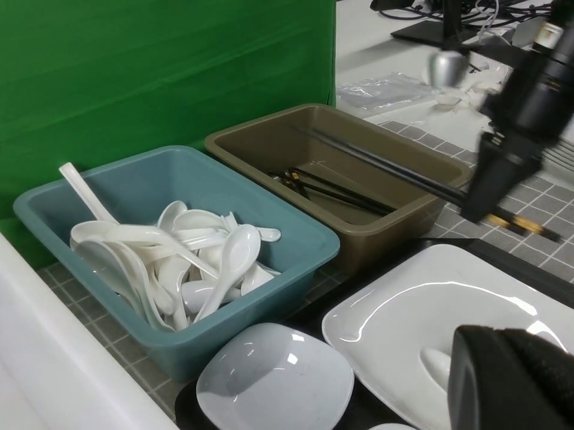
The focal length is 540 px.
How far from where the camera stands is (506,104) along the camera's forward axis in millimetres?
411

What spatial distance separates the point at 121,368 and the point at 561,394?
0.976 feet

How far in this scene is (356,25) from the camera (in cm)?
149.8

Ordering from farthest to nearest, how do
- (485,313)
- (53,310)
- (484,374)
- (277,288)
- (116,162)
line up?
(116,162) → (485,313) → (277,288) → (53,310) → (484,374)

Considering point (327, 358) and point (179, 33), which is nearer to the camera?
point (327, 358)

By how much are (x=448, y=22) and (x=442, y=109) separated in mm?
488

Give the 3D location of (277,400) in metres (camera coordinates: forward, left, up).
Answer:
(0.485, 0.008, -0.167)

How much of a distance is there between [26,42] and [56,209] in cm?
18.3

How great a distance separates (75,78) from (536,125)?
46.6 centimetres

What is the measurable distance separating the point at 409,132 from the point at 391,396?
570 mm

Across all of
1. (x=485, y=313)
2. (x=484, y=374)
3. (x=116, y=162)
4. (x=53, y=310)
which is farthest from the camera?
(x=116, y=162)

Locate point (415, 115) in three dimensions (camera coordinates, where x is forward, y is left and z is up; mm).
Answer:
(1010, -240, 186)

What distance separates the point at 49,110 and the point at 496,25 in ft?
4.21

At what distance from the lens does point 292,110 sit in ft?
2.66

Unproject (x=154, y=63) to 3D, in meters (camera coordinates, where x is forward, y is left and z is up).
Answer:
(0.649, 0.158, 0.181)

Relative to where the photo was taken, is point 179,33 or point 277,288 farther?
point 179,33

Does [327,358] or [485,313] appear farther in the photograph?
[485,313]

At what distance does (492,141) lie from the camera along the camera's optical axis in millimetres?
415

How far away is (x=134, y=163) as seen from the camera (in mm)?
675

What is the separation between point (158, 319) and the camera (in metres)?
0.51

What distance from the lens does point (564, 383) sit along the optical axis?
9.0cm

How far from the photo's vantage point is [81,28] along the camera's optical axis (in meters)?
0.57

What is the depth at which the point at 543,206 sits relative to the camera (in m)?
0.76
